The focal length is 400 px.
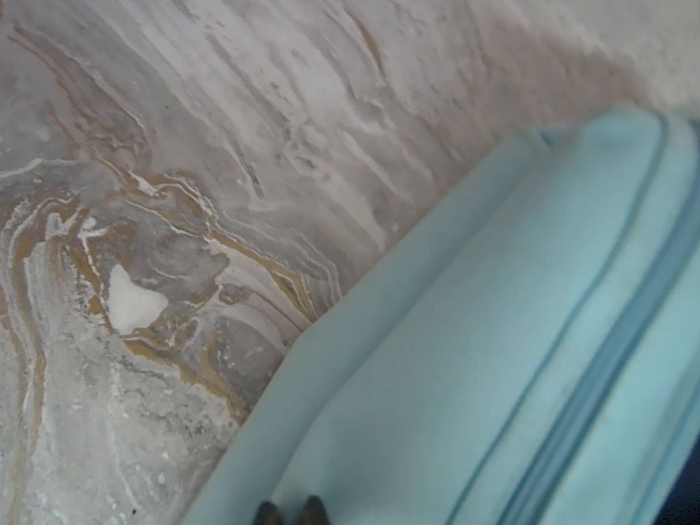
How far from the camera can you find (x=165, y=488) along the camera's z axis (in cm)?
11.7

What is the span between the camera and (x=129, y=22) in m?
0.133

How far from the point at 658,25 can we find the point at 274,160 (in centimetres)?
13.5

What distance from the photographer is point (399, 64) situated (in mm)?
144

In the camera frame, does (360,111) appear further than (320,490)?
Yes

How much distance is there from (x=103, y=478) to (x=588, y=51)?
0.209m

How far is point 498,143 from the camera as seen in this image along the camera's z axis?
14.5 centimetres

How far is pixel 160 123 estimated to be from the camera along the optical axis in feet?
0.429

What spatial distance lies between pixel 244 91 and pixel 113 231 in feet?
0.206

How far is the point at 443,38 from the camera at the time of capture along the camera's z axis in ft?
0.481

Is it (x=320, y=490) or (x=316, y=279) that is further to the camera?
(x=316, y=279)

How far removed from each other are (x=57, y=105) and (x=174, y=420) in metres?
0.108

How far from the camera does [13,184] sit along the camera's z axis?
0.399ft

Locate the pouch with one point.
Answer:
(501,357)

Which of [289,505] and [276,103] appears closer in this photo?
[289,505]

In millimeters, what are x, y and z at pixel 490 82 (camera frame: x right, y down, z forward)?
(45, -56, 147)

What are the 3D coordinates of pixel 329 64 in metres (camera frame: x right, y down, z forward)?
(-0.008, -0.062, 0.140)

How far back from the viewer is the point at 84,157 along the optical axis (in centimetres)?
12.6
